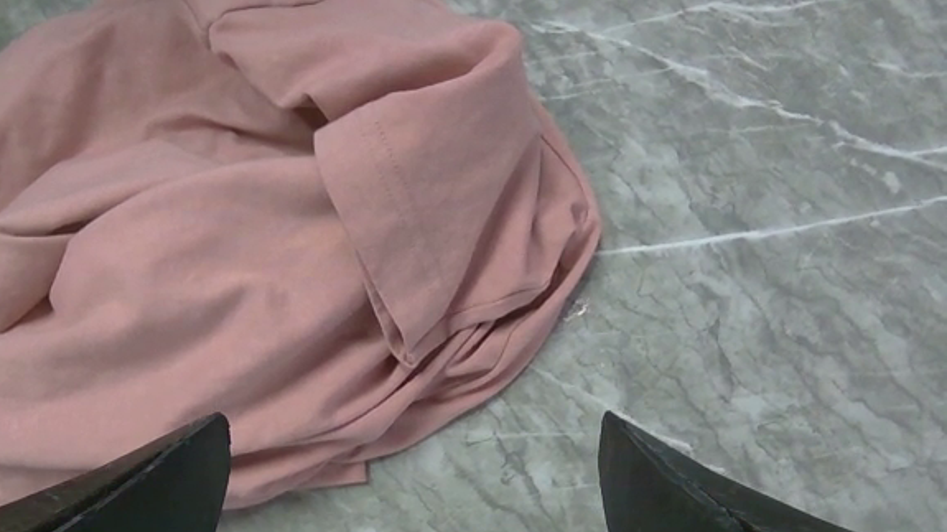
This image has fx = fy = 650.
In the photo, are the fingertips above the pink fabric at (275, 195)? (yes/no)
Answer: No.
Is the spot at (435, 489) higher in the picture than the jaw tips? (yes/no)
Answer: No.
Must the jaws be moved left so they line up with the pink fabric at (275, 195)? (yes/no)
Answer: Yes.
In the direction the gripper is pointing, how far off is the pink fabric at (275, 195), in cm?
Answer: Around 11 centimetres forward.
